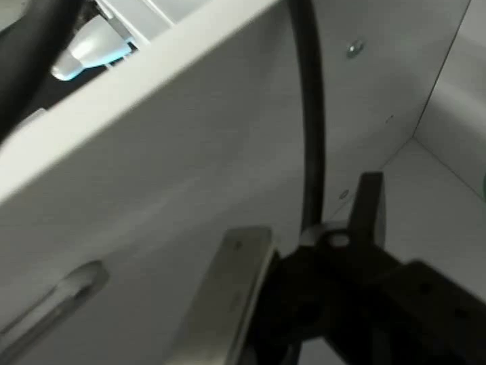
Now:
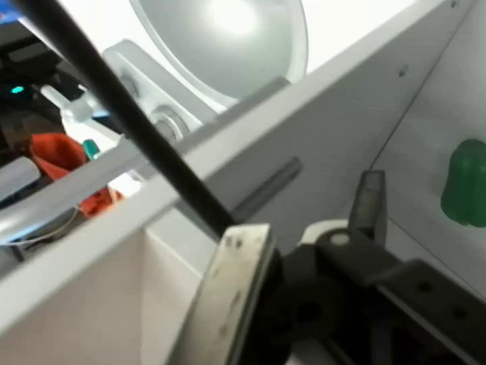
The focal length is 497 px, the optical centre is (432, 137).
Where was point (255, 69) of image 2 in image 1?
hidden
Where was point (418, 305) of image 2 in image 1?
on the gripper
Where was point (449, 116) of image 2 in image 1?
out of view
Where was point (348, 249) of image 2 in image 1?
on the gripper
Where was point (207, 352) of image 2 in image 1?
on the gripper
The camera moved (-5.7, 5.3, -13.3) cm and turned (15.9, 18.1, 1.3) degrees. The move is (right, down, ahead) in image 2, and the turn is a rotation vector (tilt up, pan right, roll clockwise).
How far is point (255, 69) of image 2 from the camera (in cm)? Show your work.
Same point in image 1: hidden, so can't triangulate
Depth ≈ 33.1 cm
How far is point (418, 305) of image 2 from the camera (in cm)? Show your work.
Same point in image 1: it moves with the camera, so can't triangulate
Depth ≈ 8.6 cm
